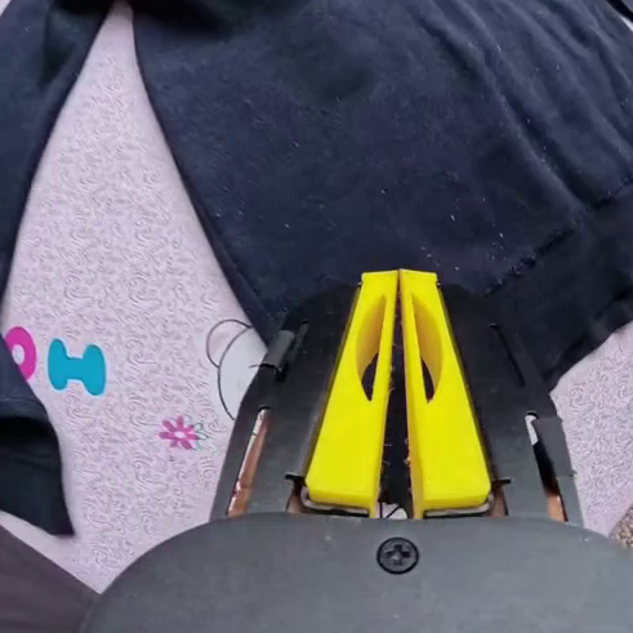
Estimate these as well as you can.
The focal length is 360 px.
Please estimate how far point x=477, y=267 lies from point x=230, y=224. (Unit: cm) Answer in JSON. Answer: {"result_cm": 16.2}
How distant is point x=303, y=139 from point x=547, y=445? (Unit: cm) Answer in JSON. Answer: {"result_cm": 22.2}
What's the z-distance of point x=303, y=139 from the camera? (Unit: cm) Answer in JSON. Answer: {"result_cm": 22.3}
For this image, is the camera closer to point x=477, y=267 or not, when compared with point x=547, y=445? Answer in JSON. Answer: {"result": false}
